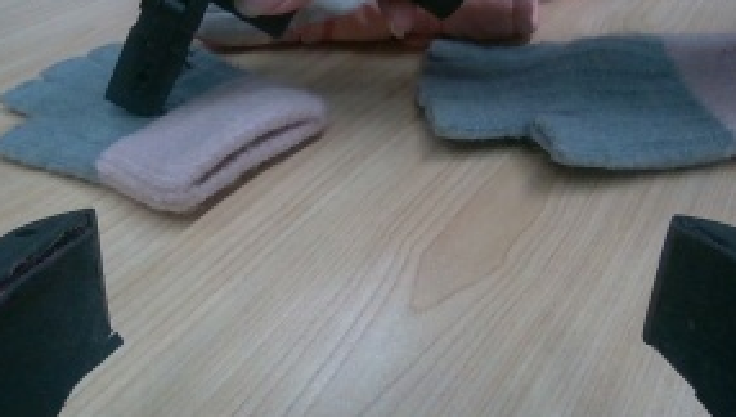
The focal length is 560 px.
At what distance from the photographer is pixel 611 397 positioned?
0.453ft

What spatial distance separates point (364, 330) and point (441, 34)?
0.595 feet

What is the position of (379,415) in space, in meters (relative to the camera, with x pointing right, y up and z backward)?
(0.003, -0.050, -0.135)

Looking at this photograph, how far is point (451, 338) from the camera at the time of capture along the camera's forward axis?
0.152 metres

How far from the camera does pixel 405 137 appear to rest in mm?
230

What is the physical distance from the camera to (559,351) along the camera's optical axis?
149 millimetres

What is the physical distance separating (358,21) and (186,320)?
181 millimetres

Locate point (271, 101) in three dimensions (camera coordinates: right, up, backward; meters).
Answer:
(-0.040, 0.043, -0.225)

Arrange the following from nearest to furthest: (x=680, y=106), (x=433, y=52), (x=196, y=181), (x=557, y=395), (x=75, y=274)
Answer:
(x=75, y=274) → (x=557, y=395) → (x=196, y=181) → (x=680, y=106) → (x=433, y=52)

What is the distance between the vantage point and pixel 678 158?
201 mm

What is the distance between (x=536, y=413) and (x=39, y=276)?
11.3cm

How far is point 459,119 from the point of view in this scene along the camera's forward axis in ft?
0.705

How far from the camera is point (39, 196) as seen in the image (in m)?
0.208

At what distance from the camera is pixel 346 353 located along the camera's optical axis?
149 mm

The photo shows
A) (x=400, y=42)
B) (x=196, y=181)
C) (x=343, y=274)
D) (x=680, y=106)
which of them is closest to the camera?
(x=343, y=274)

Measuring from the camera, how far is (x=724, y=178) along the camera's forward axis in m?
0.202

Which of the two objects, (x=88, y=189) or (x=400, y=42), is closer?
(x=88, y=189)

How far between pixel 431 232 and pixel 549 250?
3.7 centimetres

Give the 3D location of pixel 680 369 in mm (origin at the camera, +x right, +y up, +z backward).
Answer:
(48, -25, -90)

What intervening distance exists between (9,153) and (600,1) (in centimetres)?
31.9

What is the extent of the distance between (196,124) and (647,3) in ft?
0.858

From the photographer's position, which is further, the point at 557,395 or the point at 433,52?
the point at 433,52

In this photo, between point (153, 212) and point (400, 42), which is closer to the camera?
point (153, 212)
